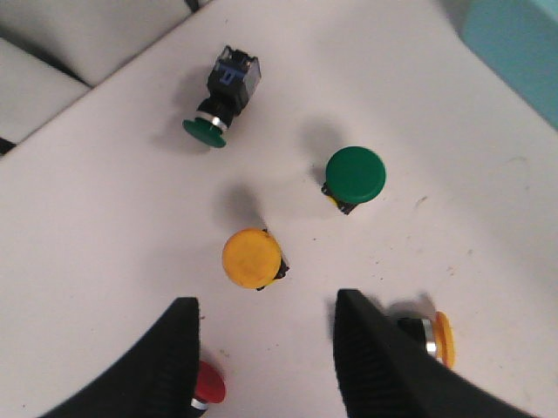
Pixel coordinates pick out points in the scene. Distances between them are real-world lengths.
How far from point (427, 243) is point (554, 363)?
124 millimetres

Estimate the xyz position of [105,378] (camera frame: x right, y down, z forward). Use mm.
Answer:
(-28, 31, 71)

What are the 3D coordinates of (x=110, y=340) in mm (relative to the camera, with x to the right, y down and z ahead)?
(-142, 126, 361)

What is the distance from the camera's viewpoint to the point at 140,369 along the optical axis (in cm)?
7.3

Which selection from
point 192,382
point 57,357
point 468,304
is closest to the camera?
point 192,382

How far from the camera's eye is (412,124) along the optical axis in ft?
1.14

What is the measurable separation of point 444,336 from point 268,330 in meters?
0.13

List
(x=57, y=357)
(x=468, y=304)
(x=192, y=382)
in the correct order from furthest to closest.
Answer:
(x=57, y=357)
(x=468, y=304)
(x=192, y=382)

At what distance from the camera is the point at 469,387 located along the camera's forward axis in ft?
0.23

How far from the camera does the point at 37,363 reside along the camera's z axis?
0.37m

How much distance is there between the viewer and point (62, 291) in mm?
370

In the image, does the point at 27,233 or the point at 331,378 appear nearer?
the point at 331,378

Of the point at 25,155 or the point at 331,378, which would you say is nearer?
the point at 331,378

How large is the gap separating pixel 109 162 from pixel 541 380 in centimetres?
38.5

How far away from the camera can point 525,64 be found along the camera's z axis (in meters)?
0.30

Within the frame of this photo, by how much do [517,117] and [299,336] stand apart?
9.62 inches

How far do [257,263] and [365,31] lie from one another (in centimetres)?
22.1

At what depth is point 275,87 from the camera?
36.5 cm

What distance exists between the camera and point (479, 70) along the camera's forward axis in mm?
349

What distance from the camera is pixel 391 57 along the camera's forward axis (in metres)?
0.36

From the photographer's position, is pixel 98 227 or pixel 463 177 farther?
pixel 98 227

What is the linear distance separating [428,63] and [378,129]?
6.9cm

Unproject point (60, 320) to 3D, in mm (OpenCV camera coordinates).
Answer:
(-187, 111, 368)
